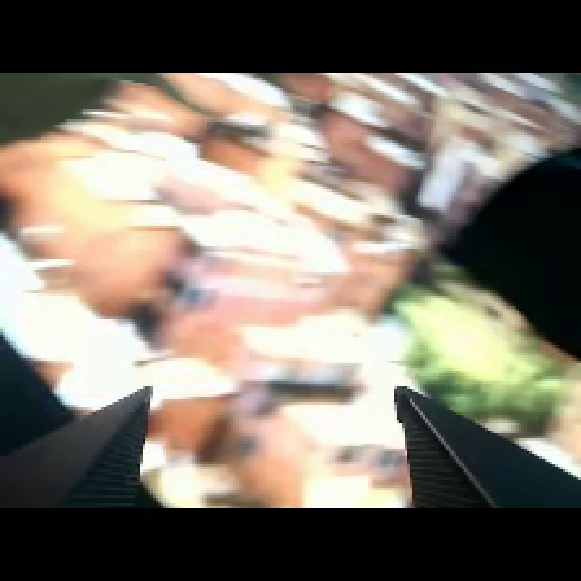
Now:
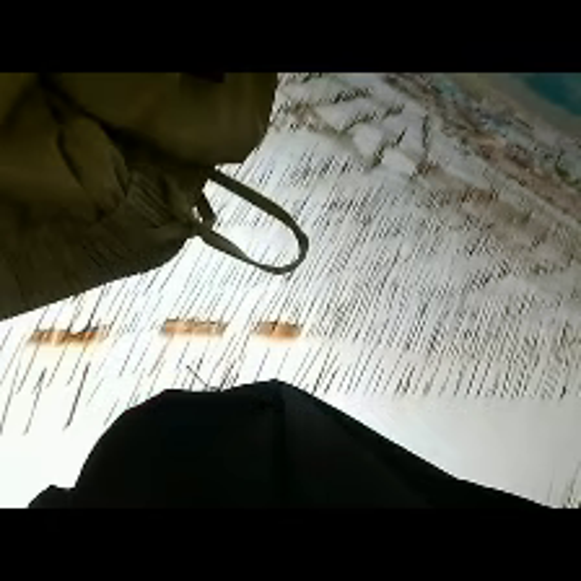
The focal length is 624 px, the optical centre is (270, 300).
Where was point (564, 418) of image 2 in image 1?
out of view
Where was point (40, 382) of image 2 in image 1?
out of view
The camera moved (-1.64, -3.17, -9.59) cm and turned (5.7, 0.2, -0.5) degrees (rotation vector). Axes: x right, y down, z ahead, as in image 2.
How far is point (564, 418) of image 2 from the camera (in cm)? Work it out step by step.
In image 1: out of view, so can't triangulate
Depth by eye ~ 46.9 cm
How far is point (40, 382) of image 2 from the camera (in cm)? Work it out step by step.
In image 1: out of view, so can't triangulate
Depth by eye ~ 41.2 cm
